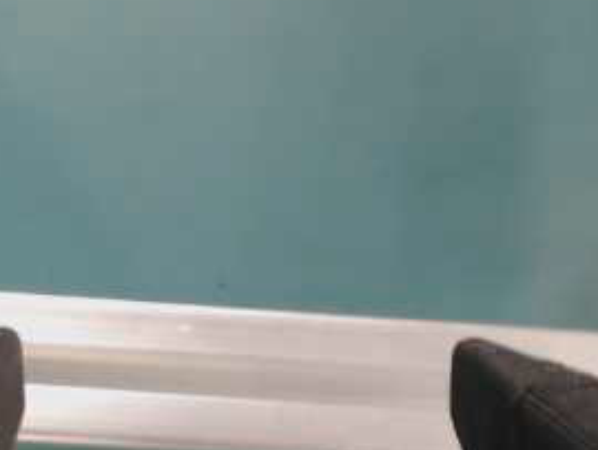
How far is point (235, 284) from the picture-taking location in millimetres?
306

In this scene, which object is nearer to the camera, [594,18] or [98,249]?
[98,249]

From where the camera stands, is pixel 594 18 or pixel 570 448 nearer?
pixel 570 448

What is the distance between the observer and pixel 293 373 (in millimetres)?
275

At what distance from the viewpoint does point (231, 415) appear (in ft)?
0.878

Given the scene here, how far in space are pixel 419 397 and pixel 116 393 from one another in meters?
0.059

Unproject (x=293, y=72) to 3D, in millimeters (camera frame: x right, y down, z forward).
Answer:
(-1, -35, 330)

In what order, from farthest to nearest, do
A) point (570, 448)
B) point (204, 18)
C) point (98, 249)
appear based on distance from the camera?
point (204, 18) → point (98, 249) → point (570, 448)

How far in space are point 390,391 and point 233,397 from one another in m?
0.031

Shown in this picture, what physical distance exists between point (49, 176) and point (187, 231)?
0.033 m

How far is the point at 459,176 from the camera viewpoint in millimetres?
323

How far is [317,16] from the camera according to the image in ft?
1.104

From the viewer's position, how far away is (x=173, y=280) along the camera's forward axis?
1.000ft

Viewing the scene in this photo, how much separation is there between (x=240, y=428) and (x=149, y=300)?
0.154 ft

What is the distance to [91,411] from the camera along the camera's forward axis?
0.265 meters

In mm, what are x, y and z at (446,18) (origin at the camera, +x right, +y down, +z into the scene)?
(35, -49, 340)

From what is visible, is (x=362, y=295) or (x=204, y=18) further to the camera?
(x=204, y=18)

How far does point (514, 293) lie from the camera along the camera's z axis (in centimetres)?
31.2

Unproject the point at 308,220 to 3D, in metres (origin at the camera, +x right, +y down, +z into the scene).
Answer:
(0.002, -0.001, 0.314)

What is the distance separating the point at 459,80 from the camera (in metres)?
0.333

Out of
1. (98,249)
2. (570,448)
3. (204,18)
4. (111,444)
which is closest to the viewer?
(570,448)

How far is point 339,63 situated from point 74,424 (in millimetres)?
114
